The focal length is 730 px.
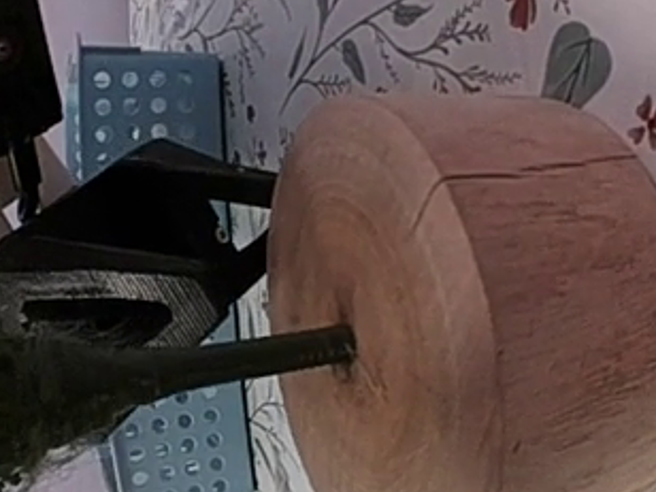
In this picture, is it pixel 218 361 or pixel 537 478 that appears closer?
pixel 537 478

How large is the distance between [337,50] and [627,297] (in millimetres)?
173

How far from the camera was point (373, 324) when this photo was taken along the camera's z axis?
0.140 metres

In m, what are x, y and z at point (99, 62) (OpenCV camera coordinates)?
(-0.126, -0.098, 0.375)

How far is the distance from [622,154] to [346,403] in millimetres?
78

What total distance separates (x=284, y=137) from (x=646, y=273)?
0.738 ft

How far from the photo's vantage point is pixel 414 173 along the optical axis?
12.1cm

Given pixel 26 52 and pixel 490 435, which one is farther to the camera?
pixel 26 52

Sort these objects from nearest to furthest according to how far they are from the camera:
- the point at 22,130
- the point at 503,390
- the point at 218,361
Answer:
the point at 503,390 → the point at 218,361 → the point at 22,130

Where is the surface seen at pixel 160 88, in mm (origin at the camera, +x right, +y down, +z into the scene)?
(-94, -86, 390)

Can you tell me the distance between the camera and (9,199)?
0.230 m

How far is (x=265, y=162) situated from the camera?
13.75 inches

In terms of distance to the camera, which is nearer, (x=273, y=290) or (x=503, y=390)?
(x=503, y=390)

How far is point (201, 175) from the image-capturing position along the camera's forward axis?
0.227 m

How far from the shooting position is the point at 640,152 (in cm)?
13.4

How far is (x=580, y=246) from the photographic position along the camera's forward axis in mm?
114

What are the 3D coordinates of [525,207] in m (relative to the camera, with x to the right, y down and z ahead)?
(0.032, -0.006, 0.114)

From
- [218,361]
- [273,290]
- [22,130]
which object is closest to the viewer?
[218,361]

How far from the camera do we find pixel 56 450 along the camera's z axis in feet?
0.400

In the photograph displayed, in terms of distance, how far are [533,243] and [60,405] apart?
0.084 meters

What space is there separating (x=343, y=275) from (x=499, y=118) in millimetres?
46

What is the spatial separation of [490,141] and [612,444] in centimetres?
5.7

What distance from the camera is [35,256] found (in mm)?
200
